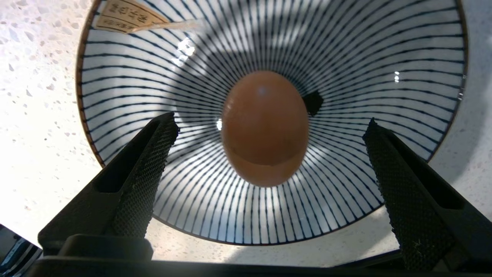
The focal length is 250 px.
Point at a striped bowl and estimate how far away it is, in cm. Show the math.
Position in the image: (384, 58)
Opposite edges: (83, 122), (451, 122)
Span in pixels = 451 − 83 = 368 px
True span ≈ 18.2 cm
Depth = focal length × true span / span in pixels = 250 × 18.2 / 368 = 12.4 cm
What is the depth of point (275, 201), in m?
0.179
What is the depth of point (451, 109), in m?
0.123
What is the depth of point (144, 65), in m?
0.119
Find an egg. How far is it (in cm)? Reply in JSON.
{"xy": [265, 127], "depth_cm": 10.8}
